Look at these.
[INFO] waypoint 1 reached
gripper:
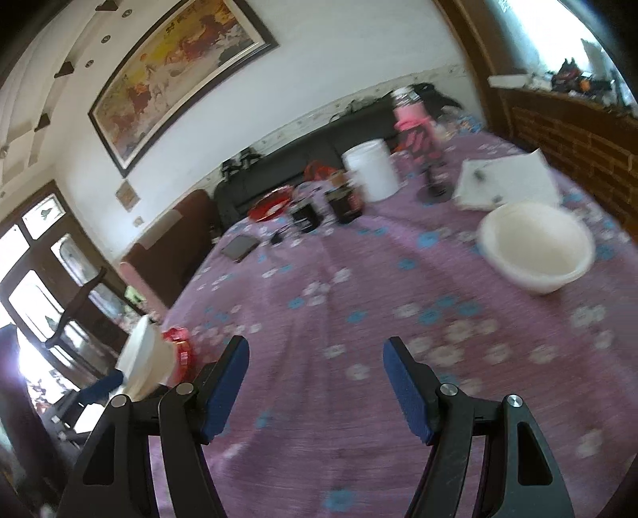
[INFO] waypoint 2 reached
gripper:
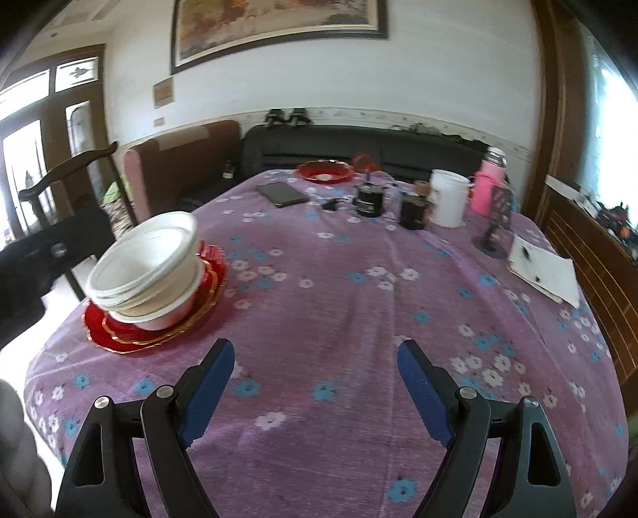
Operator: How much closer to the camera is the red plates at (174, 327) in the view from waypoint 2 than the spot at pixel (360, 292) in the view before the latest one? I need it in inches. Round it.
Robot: 3 in
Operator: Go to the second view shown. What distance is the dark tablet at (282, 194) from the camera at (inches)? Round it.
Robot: 22 in
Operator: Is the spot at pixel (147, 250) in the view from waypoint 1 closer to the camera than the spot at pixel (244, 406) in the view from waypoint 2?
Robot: no
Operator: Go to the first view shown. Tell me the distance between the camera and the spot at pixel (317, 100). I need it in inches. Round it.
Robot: 54 in
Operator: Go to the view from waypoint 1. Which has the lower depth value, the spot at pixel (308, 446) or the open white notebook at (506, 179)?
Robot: the spot at pixel (308, 446)
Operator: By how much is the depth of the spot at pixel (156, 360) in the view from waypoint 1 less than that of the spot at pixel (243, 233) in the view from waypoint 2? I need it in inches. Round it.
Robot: 6 in
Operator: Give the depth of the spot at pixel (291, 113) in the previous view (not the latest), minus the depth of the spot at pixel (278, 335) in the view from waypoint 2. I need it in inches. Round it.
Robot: 47 in
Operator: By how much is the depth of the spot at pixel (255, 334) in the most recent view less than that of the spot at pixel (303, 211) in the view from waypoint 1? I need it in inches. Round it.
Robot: 9 in
